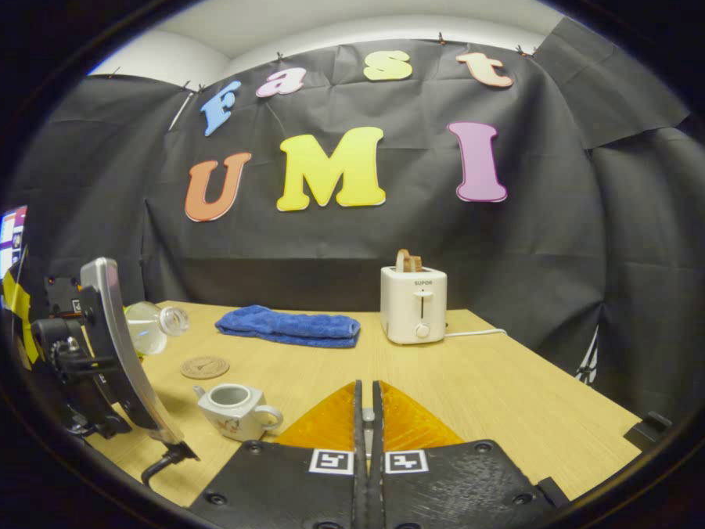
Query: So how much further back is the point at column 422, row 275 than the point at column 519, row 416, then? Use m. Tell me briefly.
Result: 0.286 m farther.
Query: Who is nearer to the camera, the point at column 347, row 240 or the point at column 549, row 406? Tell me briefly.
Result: The point at column 549, row 406, I think.
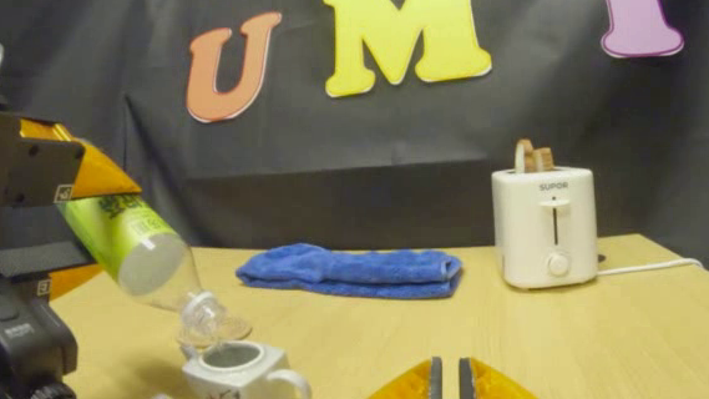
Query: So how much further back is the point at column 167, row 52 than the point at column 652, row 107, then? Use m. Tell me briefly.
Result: 0.562 m farther.
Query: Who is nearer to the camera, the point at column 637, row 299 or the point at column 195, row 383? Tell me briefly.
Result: The point at column 195, row 383, I think.
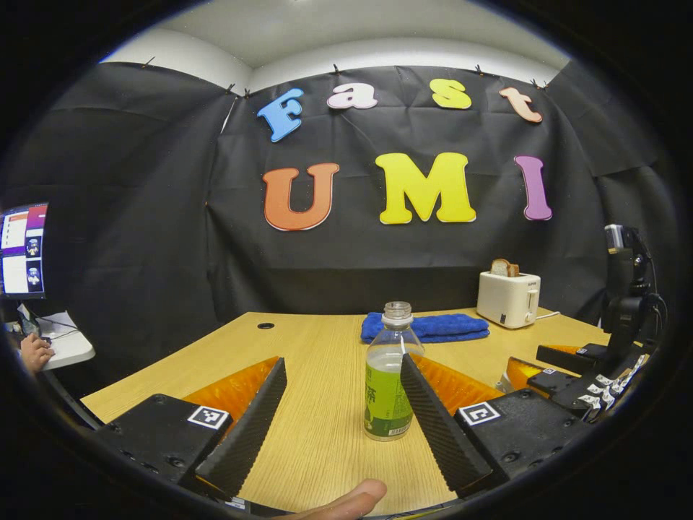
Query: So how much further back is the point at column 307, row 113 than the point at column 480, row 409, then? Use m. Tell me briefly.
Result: 0.683 m farther.
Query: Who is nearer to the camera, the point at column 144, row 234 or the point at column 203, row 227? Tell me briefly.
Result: The point at column 144, row 234, I think.
